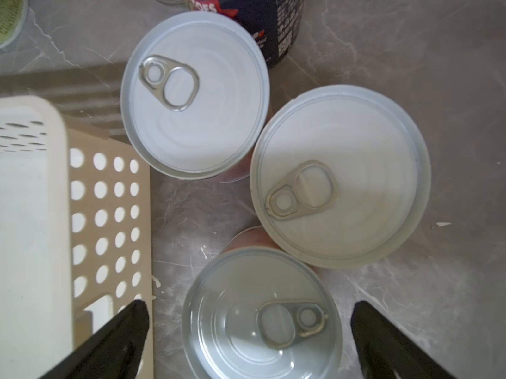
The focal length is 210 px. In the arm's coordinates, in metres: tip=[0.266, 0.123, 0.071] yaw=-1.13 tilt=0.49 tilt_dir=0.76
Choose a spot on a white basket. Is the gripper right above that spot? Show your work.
White basket: pixel (19, 291)
Going straight down, the gripper lands at: (248, 310)
Gap right in the picture ≈ -0.223 m
Gap up in the picture ≈ -0.037 m (measured in the arm's xy plane; from this camera angle, the point appears above the landing spot)
Picture right, in the arm's axes = (cos(yaw), sin(yaw)) = (cos(-1.13), sin(-1.13)) = (0.427, -0.904)
Picture up, in the arm's axes = (-sin(yaw), cos(yaw)) = (0.904, 0.427)
Move = gap right × picture right + gap up × picture up = -0.223 × (0.427, -0.904) + (-0.037) × (0.904, 0.427) = (-0.129, 0.186) m
New position = tip + move = (0.266, 0.123) + (-0.129, 0.186) = (0.137, 0.309) m
Distance to move = √((-0.129)² + 0.186²) = 0.226 m
Lined up (within 0.02 m)? 0.226 ≥ 0.02, so no
